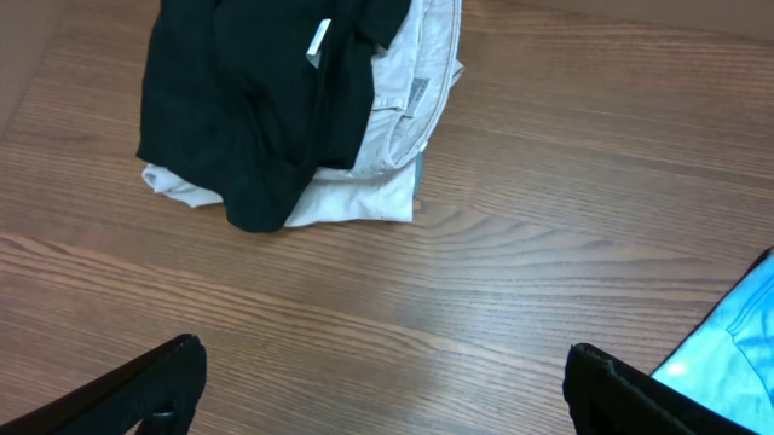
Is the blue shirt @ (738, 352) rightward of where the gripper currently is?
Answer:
yes
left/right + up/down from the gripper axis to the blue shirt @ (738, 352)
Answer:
Aligning the claw with the blue shirt @ (738, 352) in the end effector's frame takes 311 mm to the right and 186 mm down.
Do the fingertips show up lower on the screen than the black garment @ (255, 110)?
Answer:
Yes.
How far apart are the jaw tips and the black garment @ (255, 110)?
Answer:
The fingertips are 243 mm from the black garment @ (255, 110).
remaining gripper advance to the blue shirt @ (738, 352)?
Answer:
It's 188 mm.
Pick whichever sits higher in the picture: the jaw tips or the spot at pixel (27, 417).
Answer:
The jaw tips are higher in the picture.
